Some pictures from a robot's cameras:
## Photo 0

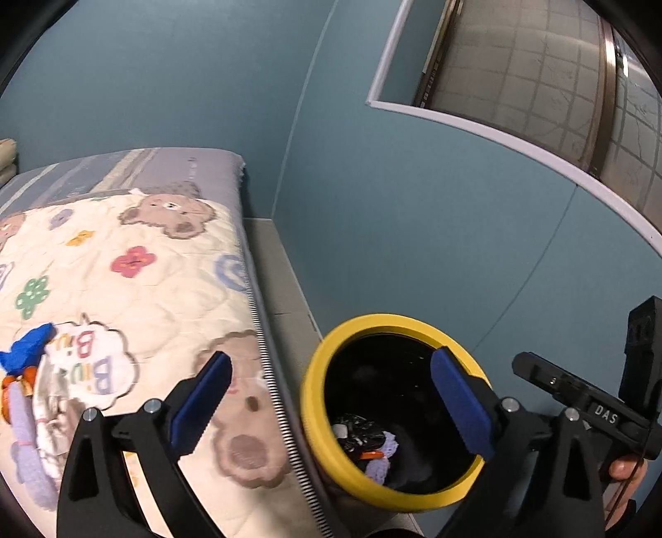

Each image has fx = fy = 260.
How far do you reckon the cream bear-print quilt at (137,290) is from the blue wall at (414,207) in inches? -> 22.5 inches
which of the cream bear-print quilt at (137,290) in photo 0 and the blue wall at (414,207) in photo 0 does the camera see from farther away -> the blue wall
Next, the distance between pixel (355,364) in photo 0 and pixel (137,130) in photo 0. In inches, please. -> 64.2 inches
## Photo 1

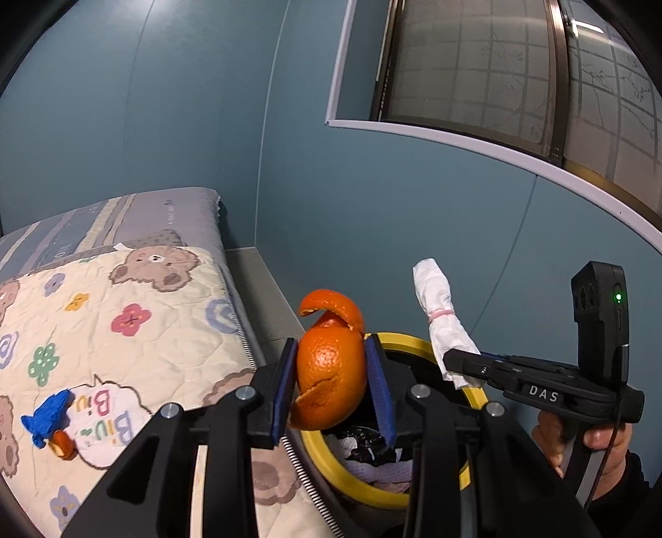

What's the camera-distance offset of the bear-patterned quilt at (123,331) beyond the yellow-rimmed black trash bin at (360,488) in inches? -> 5.1 inches
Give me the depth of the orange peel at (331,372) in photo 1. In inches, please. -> 4.0 inches
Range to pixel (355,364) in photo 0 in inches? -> 14.1 inches
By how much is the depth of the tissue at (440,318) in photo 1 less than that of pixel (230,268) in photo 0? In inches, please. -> 7.6 inches
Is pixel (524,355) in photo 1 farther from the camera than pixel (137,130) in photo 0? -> nope
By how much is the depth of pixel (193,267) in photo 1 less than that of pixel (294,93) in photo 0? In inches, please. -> 26.7 inches
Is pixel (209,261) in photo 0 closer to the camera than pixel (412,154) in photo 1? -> yep
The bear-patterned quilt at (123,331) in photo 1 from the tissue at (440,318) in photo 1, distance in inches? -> 18.4 inches
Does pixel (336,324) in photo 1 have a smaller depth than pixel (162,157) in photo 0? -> yep
